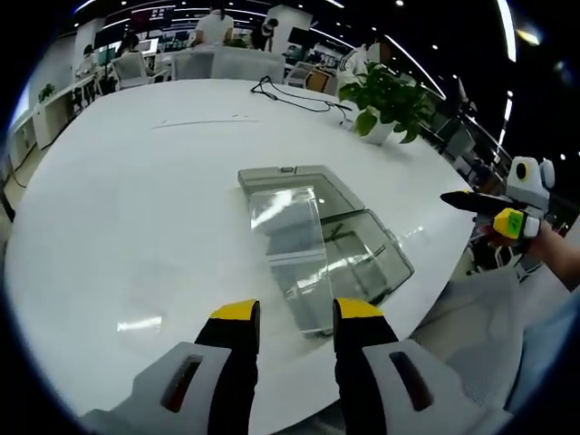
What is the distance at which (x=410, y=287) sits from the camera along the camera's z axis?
0.251m

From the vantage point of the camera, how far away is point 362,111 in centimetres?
54.7

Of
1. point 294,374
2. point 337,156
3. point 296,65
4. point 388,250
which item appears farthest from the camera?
point 296,65

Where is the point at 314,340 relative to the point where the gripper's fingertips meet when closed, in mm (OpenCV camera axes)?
(16, 71, 54)

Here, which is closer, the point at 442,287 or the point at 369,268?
the point at 369,268

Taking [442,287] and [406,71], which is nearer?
[442,287]

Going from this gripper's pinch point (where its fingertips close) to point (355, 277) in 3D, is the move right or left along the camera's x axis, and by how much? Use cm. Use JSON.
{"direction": "right", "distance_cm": 7.7}

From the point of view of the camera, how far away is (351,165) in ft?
1.451

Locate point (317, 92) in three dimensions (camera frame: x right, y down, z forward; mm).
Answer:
(141, -774, 1010)

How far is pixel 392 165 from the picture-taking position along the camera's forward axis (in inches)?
21.99

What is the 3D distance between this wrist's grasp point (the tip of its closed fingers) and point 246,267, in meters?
0.105

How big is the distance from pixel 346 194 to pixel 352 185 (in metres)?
0.100

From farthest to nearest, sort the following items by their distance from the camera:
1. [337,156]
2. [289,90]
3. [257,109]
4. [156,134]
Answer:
[289,90]
[257,109]
[337,156]
[156,134]

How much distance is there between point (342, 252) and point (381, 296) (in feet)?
0.300

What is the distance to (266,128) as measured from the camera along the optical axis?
1.462 feet

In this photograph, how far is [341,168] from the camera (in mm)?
417

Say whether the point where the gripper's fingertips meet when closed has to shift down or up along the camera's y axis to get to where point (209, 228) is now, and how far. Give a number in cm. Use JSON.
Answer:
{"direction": "up", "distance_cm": 4.4}

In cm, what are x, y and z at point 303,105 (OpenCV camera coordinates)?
(3.4, -45.8, 69.4)

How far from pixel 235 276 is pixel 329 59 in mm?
5391

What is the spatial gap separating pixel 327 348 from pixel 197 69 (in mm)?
1768

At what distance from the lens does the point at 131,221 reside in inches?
7.19

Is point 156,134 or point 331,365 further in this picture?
point 156,134

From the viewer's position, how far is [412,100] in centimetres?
44.8

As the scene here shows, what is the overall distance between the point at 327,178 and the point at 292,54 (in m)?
3.711

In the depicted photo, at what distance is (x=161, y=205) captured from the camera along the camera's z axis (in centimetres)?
21.5

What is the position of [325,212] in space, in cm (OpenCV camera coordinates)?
(4.2, -0.6, 26.0)

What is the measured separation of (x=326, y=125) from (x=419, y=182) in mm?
378
